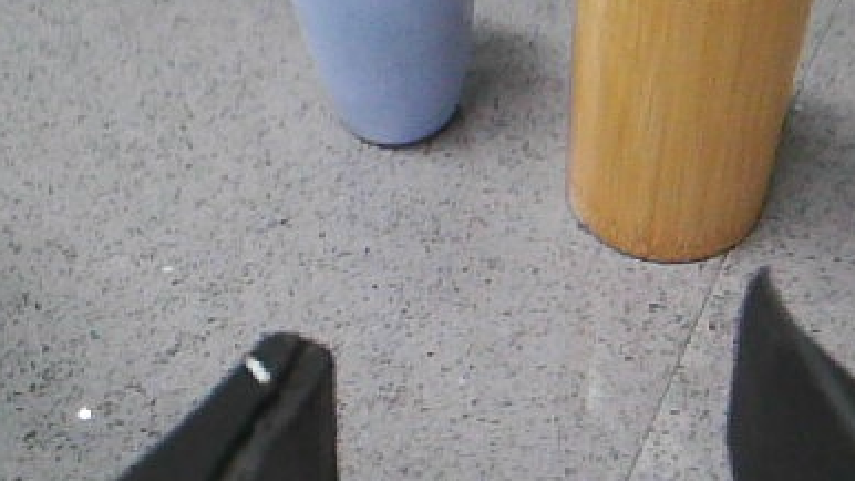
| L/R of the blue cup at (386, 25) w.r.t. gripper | Left. |
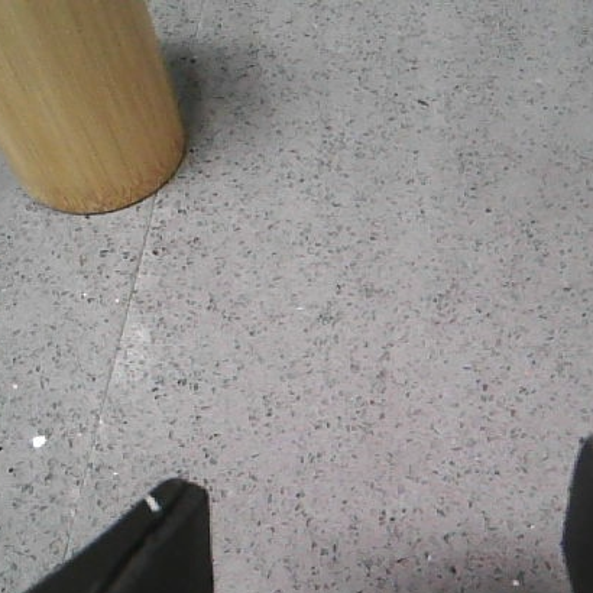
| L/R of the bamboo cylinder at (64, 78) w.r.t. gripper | Left. |
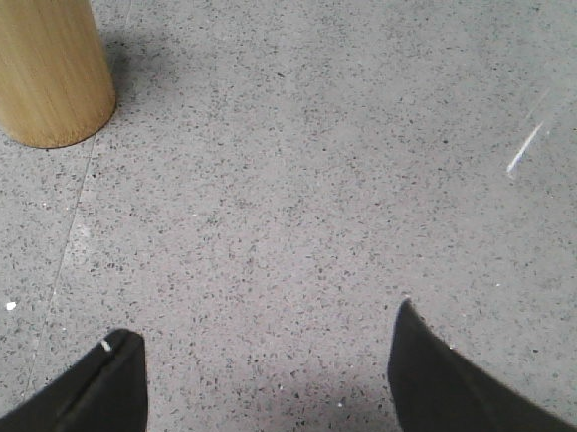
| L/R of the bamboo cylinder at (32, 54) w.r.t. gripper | Left. |
